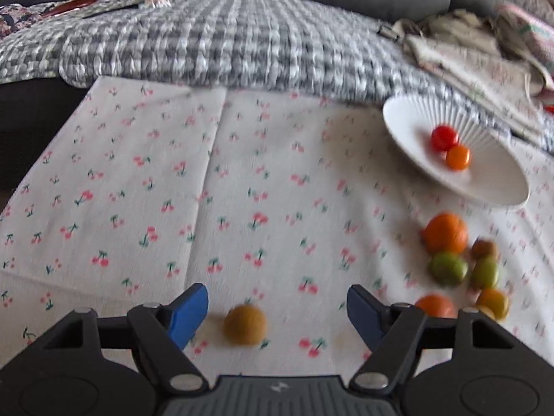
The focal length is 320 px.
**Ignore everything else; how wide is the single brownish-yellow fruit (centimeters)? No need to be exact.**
3

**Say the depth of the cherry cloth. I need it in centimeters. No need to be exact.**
26

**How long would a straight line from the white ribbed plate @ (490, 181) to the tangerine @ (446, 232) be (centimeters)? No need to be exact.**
17

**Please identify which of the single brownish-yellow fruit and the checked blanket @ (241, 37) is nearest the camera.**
single brownish-yellow fruit

